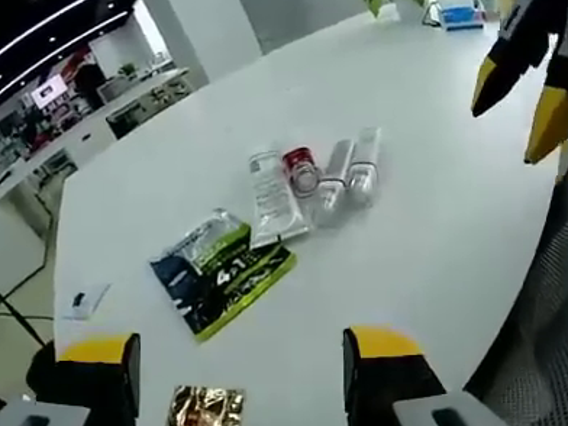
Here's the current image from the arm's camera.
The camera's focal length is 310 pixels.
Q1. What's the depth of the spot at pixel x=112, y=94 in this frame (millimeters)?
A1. Around 3317 millimeters.

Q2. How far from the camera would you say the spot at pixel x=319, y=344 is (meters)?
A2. About 0.204 meters.

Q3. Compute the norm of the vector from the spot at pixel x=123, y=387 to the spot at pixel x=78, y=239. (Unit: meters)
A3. My estimate is 0.497 meters.

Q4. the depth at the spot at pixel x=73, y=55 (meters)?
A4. Around 4.087 meters.

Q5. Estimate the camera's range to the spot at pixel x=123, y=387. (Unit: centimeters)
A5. 6.8 centimeters or so.

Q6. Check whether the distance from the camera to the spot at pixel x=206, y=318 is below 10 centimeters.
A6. no

